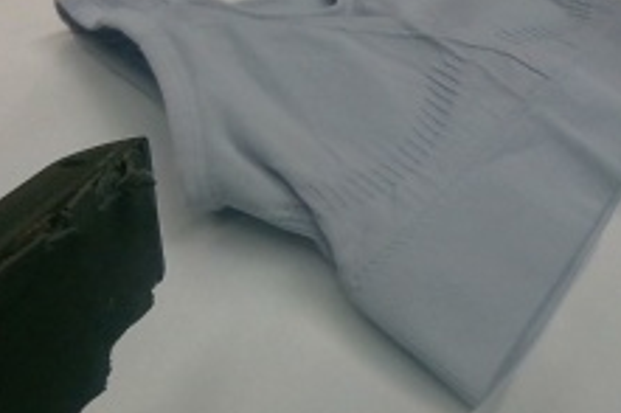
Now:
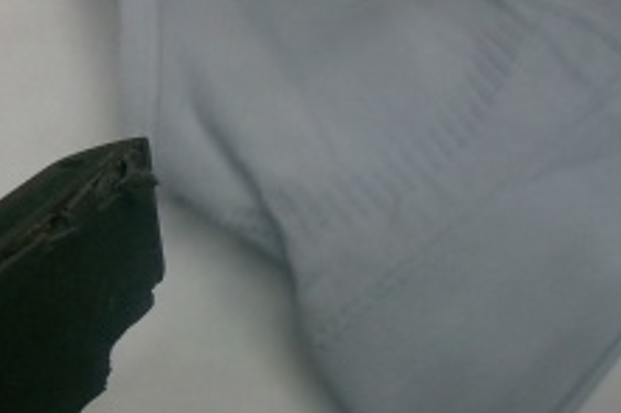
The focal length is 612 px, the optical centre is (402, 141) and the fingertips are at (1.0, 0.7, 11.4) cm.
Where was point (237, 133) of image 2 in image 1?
[267, 151]
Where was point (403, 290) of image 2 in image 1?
[409, 247]
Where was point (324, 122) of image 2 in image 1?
[329, 140]
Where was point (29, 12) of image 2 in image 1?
[53, 105]
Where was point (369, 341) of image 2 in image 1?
[392, 282]
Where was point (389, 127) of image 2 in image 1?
[377, 139]
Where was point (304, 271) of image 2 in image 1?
[336, 238]
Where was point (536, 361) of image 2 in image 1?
[514, 282]
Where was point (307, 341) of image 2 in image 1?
[346, 288]
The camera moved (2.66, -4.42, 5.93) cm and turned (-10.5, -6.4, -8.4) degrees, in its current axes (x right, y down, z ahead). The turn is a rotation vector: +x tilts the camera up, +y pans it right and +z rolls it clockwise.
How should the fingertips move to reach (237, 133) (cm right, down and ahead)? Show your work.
Match in image 1: (267, 151)
Lens distortion: small
Without the rotation = (267, 151) rotated by (10.5, 6.4, 8.4) degrees = (344, 24)
Disparity in y = 24 - 133 = -109 px
Pixels from centre = 24 - 141 = -117 px
Depth = (focal length * move down - pixels from centre * move ahead) / disparity = (612 * (-4.42) - (-117) * 5.93) / (-109) = (-2705.04 - (-693.81)) / (-109) = -2011.23 / (-109) = 18.5 cm
Right of the camera = (x - centre x) * depth / focal length = (237 - 402) * 18.5 / 612 = -5.0 cm
Down from the camera = (y - centre y) * depth / focal length = (133 - 141) * 18.5 / 612 = -0.2 cm
Offset = (right, down, depth) - fingertips = (-5.0, -0.2, 18.5) - (1.0, 0.7, 11.4) = (-6.0, -0.9, 7.1) cm
Would closing now pinch that exact spot? no
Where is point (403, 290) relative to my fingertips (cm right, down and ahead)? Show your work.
Match in image 1: (409, 247)
Lens distortion: small
Without the rotation = (409, 247) rotated by (10.5, 6.4, 8.4) degrees = (470, 139)
Disparity in y = 139 - 290 = -151 px
Pixels from centre = 139 - 141 = -2 px
Depth = (focal length * move down - pixels from centre * move ahead) / disparity = (612 * (-4.42) - (-2) * 5.93) / (-151) = (-2705.04 - (-11.86)) / (-151) = -2693.18 / (-151) = 17.8 cm
Right of the camera = (x - centre x) * depth / focal length = (403 - 402) * 17.8 / 612 = 0.0 cm
Down from the camera = (y - centre y) * depth / focal length = (290 - 141) * 17.8 / 612 = 4.3 cm
Offset = (right, down, depth) - fingertips = (0.0, 4.3, 17.8) - (1.0, 0.7, 11.4) = (-1.0, 3.6, 6.4) cm
Would closing now pinch that exact spot? no
